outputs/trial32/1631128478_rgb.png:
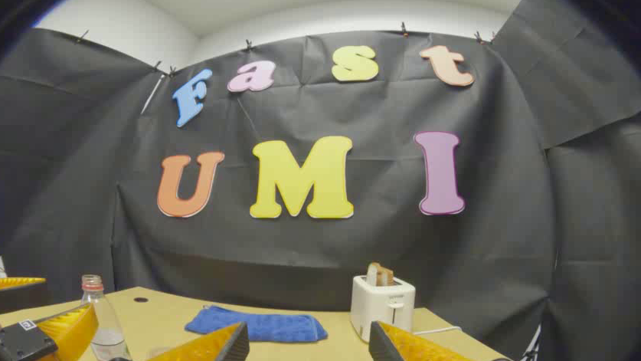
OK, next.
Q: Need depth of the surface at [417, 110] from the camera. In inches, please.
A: 31.0 in
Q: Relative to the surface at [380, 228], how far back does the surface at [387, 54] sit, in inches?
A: 8.5 in
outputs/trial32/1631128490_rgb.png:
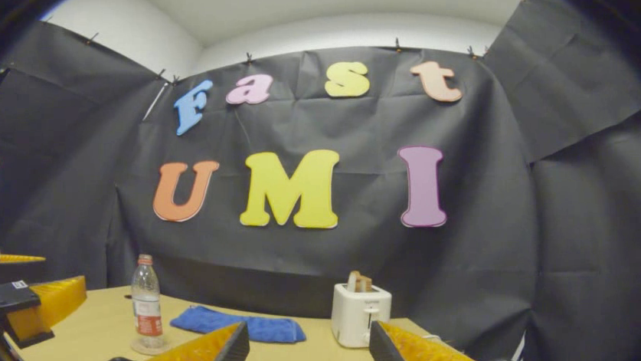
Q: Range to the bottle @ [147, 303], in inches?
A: 12.5 in
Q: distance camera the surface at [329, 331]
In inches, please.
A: 22.3 in
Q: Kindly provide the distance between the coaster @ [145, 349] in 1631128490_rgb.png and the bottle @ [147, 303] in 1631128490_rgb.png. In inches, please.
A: 5.0 in
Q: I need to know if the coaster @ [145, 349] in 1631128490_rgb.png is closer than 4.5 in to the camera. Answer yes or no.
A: No
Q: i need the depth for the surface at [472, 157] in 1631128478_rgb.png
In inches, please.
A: 27.0 in
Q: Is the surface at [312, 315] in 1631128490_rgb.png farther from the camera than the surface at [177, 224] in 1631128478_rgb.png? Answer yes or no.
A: No
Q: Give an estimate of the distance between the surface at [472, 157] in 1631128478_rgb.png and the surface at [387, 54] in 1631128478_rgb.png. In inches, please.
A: 24.2 in
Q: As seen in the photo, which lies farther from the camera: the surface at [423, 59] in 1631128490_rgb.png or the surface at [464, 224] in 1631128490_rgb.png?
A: The surface at [423, 59] in 1631128490_rgb.png
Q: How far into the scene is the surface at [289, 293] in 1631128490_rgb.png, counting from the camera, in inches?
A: 27.6 in
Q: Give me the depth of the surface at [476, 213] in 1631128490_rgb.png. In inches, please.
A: 26.7 in
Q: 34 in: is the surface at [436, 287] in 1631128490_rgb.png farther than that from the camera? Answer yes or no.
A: No
